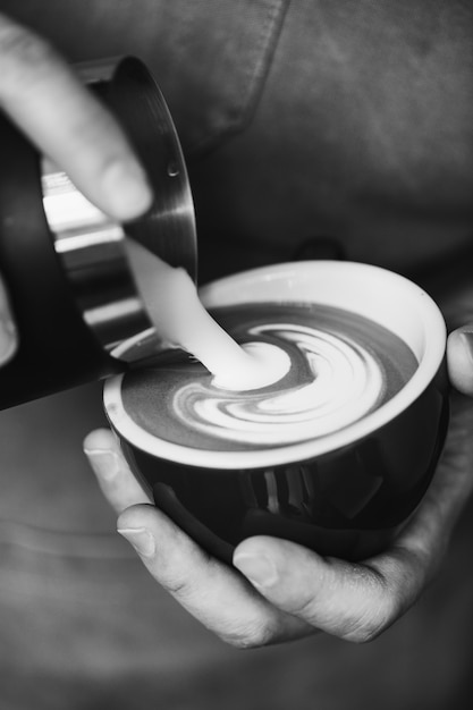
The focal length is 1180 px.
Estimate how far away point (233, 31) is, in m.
0.46
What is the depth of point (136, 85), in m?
0.36
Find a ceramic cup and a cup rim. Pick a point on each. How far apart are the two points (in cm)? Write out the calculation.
Ceramic cup: pixel (315, 468), depth ≈ 33.4 cm
Cup rim: pixel (314, 445), depth ≈ 33.4 cm
Difference across the image ≈ 0.7 cm
Depth difference = 33.4 - 33.4 = 0.0 cm
Distance = √(difference across the image² + depth difference²) = √(0.7² + 0.0²) = 0.7 cm
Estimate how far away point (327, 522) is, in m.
0.35
